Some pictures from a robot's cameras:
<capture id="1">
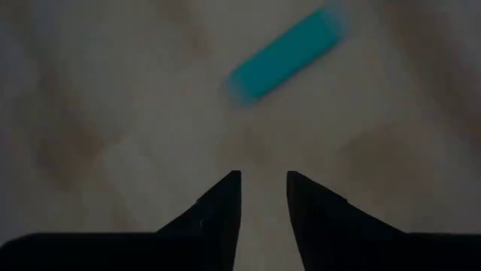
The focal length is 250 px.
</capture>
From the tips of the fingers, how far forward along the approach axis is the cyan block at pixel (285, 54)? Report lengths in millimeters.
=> Approx. 73 millimetres.
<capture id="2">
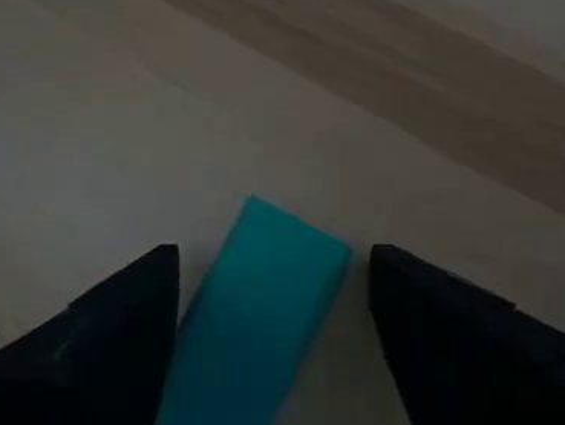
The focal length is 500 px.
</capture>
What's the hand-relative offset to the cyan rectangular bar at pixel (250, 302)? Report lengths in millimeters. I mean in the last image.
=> Head 7 millimetres left, 5 millimetres down and 9 millimetres back.
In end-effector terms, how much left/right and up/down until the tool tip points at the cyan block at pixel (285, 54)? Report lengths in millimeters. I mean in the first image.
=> Slide 18 millimetres right and 50 millimetres up.
